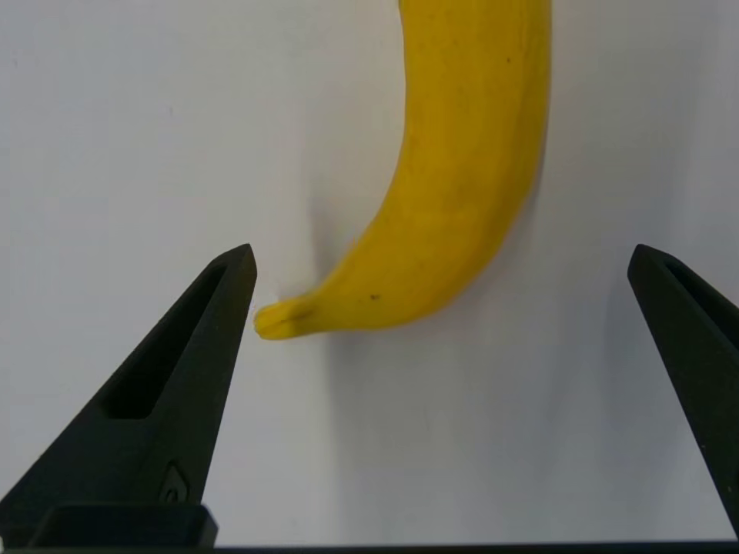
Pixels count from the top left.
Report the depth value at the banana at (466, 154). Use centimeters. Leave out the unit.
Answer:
12.7
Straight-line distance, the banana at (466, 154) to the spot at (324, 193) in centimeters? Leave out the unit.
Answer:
6.6
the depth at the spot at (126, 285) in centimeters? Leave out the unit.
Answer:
21.6
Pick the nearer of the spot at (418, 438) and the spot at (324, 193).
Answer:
spot at (324, 193)
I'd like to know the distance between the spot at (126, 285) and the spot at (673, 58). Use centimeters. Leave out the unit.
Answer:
21.7
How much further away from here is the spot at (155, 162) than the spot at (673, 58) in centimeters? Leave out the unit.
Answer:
5.4
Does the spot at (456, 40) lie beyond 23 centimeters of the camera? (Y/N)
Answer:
N.
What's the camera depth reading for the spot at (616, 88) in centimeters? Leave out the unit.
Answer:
14.2
